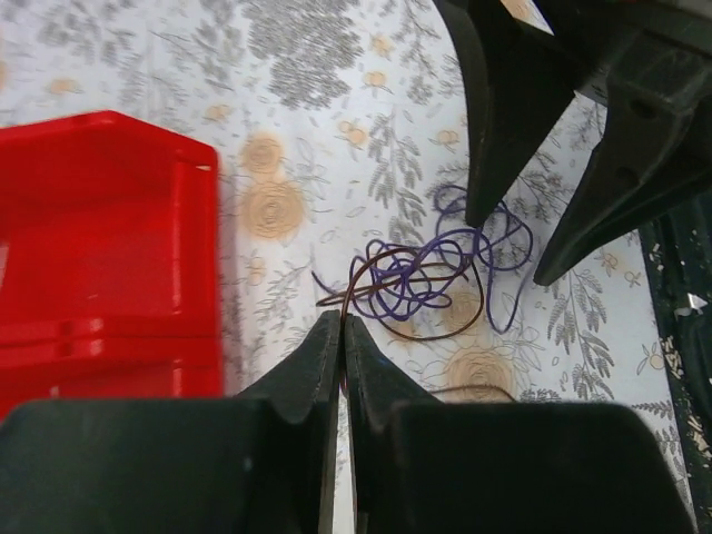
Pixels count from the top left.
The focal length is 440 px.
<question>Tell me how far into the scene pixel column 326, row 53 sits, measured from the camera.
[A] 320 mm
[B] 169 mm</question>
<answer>A</answer>
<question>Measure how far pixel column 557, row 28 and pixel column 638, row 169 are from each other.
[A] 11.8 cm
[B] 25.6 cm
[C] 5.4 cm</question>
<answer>C</answer>
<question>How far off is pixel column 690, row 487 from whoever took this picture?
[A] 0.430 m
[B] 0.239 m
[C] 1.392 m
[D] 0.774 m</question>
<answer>B</answer>
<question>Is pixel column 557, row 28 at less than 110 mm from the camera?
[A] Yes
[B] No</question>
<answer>B</answer>
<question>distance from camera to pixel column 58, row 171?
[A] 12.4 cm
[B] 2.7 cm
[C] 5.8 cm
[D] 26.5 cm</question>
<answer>D</answer>
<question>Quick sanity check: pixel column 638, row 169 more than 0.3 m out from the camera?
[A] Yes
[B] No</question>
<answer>B</answer>
